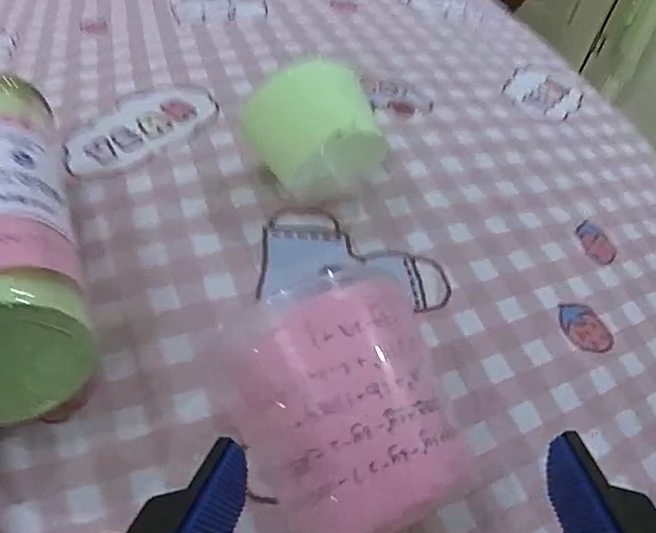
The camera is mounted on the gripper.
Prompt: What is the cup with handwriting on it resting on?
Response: The cup with handwriting is resting on a checked tablecloth.

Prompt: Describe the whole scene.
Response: A pink cup-shaped object with dark handwriting lies between two blue-tipped gripper fingers on a pink and white checked tablecloth. A plain light green cup lies farther back, and a green cylindrical container with a pink and white label is at the left edge. The tablecloth is printed with small pictures, including strawberries.

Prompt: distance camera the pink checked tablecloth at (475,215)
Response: Roughly 10.5 inches

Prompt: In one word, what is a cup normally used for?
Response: Drinking

